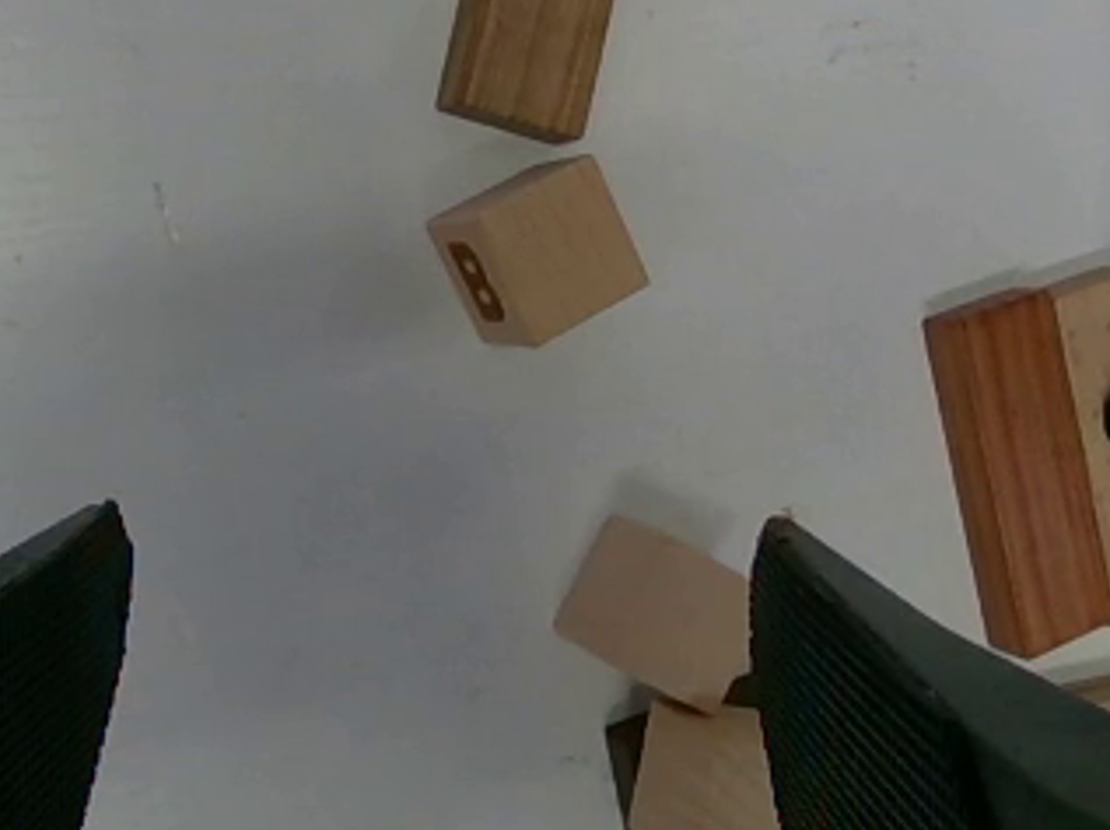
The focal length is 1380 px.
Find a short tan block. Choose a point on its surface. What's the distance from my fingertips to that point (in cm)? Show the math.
Where the fingertips would meet: pixel (430, 536), depth ≈ 14.9 cm
Short tan block: pixel (540, 257), depth ≈ 27.2 cm
Ahead = object depth - fingertip depth = 27.2 - 14.9 = 12.3 cm
Right of the fingertips ≈ 1.7 cm
Down from the fingertips ≈ -4.1 cm
Straight-line distance = √(ahead² + right² + down²) = √(12.3² + 1.7² + (-4.1)²) = 13.1 cm
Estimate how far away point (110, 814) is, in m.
0.279
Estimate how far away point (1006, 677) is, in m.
0.099
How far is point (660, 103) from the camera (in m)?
0.311
